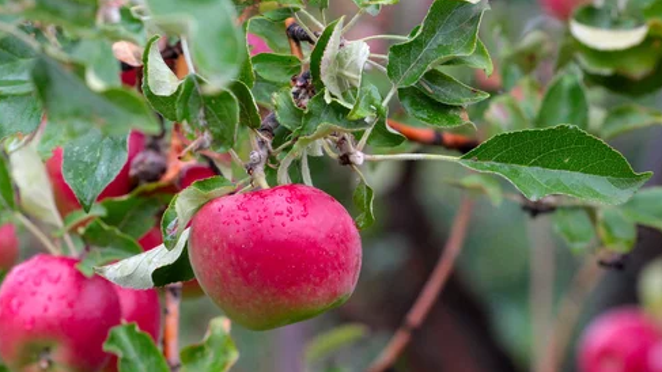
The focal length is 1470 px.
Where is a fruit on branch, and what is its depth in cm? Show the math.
Position in the image: (275, 254)
Endpoints: (189, 254), (360, 254)
Span in pixels = 360 − 189 = 171 px
True span ≈ 6.9 cm
Distance = focal length × true span / span in pixels = 1470 × 6.9 / 171 = 59.3 cm
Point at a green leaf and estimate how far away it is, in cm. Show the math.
Position in the image: (558, 164)
Endpoints: (464, 155), (646, 179)
Span in pixels = √((646 − 464)² + (179 − 155)²) = 184 px
True span ≈ 7.7 cm
Distance = focal length × true span / span in pixels = 1470 × 7.7 / 184 = 61.5 cm
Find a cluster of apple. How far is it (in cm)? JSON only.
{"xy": [655, 367], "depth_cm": 115.7}
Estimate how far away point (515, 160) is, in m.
0.62
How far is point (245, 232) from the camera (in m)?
0.59
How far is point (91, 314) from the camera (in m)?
0.69
